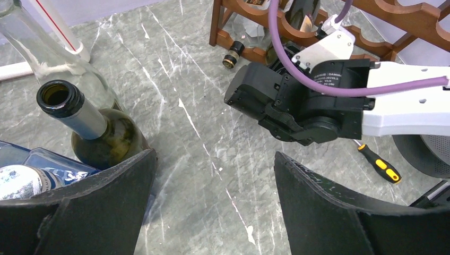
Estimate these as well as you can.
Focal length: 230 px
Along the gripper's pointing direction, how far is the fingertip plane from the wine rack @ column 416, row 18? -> 0.250m
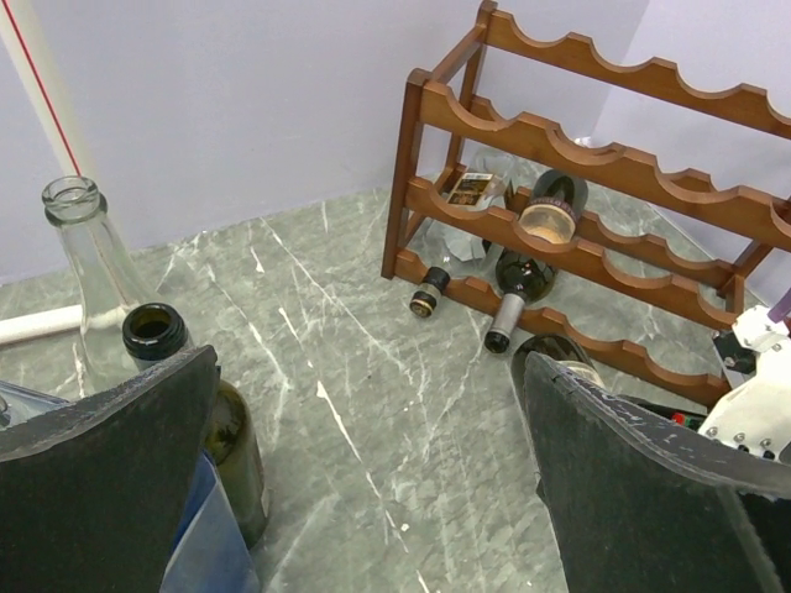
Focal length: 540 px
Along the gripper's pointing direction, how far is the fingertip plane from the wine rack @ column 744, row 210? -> 0.259m
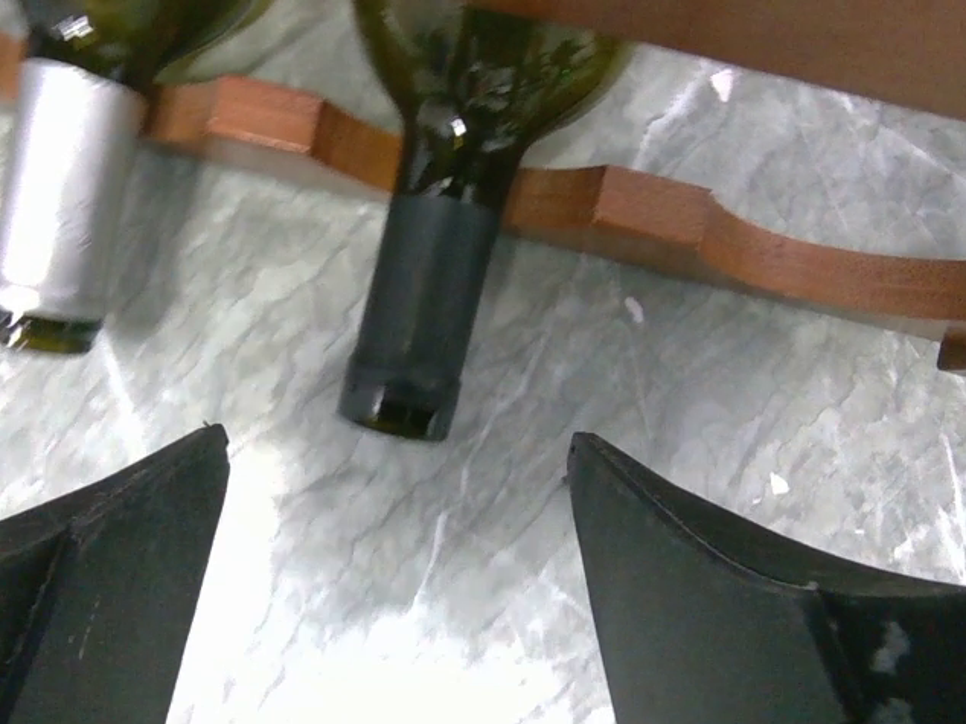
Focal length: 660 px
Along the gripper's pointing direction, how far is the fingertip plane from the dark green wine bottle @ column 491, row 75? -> 0.062m
